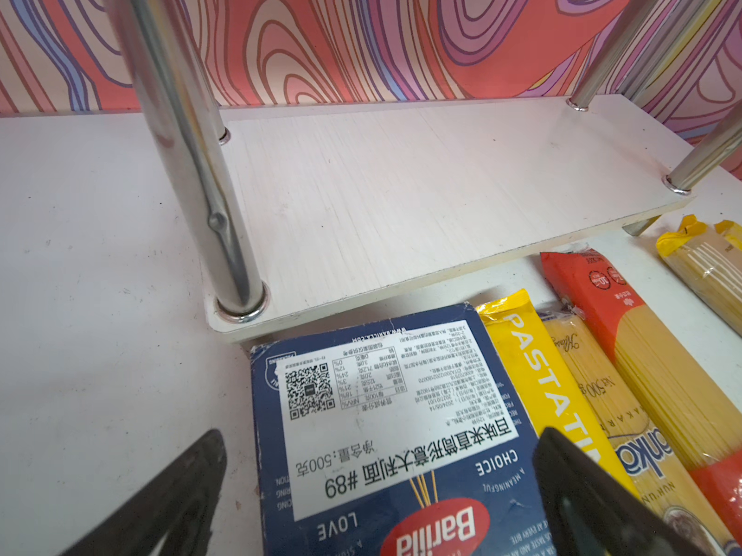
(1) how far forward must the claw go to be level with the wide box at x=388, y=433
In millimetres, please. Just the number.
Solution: 40
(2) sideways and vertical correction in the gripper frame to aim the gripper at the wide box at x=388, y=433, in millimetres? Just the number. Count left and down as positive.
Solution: (-5, 46)
